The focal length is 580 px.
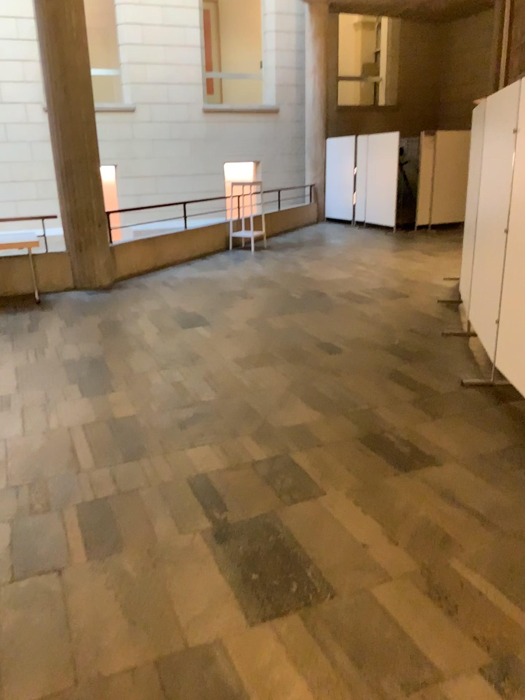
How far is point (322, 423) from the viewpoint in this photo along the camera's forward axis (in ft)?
11.6

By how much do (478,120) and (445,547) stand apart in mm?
3433

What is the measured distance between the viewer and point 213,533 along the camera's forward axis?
98.0 inches

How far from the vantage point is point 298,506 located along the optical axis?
8.81 feet

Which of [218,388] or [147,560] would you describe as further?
[218,388]

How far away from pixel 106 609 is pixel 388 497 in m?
1.34

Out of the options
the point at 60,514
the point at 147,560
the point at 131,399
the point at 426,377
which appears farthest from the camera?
the point at 426,377

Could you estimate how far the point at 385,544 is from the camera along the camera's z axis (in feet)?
7.87

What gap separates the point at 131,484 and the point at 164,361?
70.3 inches

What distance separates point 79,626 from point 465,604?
1.36 metres

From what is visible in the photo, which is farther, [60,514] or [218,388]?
[218,388]

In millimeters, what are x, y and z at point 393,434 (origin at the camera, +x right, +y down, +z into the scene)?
(768, 536, 3381)

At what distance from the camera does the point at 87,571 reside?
228cm

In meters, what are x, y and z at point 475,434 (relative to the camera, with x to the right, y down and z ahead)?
(1.23, 0.53, 3.34)

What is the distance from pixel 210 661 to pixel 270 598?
0.34 meters

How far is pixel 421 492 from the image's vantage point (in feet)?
9.09

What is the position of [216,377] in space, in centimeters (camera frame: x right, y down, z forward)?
(-33, 26, 429)

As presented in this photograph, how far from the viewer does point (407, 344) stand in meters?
4.94

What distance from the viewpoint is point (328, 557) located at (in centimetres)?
233

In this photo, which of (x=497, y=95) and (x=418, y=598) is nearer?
(x=418, y=598)

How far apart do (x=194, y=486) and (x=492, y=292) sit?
2.77m

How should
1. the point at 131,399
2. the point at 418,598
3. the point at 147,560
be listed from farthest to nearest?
1. the point at 131,399
2. the point at 147,560
3. the point at 418,598

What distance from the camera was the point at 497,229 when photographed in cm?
419
